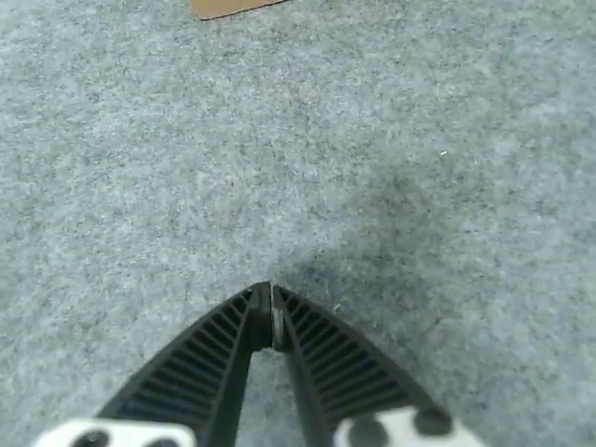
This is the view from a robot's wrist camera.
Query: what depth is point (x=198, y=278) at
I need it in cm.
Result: 17.3 cm, roughly.
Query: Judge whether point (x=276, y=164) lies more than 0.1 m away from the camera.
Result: Yes
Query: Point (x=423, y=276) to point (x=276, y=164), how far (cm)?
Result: roughly 8.1 cm
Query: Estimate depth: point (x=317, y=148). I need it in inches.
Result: I'd say 7.7 in.
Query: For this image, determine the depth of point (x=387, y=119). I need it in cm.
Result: About 20.1 cm from the camera.
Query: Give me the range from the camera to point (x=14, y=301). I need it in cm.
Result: 17.3 cm, roughly.
